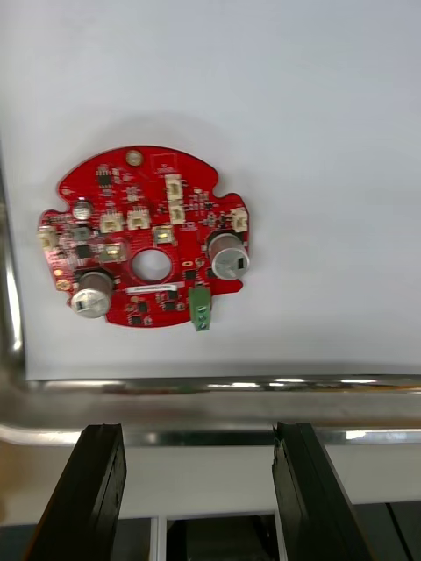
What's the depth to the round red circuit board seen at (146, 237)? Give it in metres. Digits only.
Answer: 0.151
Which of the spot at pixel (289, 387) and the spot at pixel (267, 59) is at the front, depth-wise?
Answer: spot at pixel (267, 59)
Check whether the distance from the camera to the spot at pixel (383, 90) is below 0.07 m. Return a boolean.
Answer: false
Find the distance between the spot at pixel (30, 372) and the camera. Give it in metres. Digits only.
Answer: 0.182
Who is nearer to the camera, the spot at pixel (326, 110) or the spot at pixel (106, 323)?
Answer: spot at pixel (326, 110)
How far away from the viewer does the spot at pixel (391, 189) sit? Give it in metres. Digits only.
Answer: 0.166
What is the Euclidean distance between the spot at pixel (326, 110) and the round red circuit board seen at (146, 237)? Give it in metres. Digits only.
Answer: 0.096
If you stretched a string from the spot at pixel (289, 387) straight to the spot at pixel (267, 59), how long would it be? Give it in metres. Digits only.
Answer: 0.166
